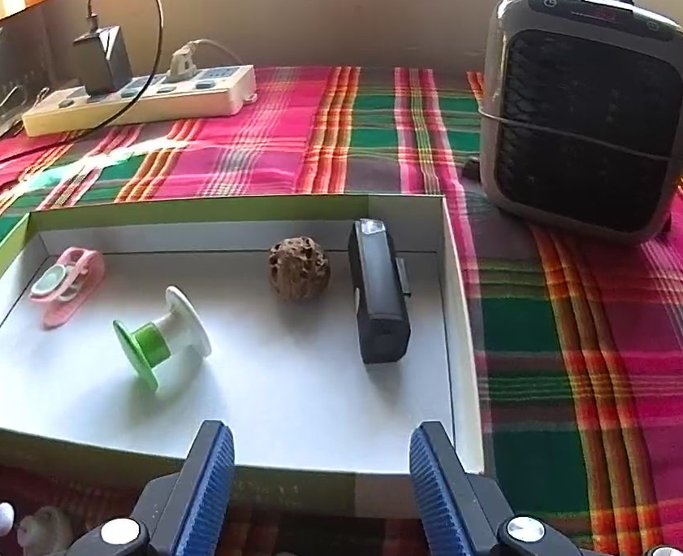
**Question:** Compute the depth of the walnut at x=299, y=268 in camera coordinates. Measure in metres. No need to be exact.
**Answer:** It's roughly 0.22 metres from the lens.

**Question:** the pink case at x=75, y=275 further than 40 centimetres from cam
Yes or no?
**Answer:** No.

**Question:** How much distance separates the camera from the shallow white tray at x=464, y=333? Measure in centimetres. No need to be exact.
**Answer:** 18 centimetres from the camera.

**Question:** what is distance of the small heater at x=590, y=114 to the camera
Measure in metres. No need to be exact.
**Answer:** About 0.22 metres from the camera.

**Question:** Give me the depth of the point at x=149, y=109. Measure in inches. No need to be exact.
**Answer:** 17 inches or so.

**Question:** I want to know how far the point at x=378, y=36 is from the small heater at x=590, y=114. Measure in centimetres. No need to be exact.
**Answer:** Best guess: 39 centimetres.

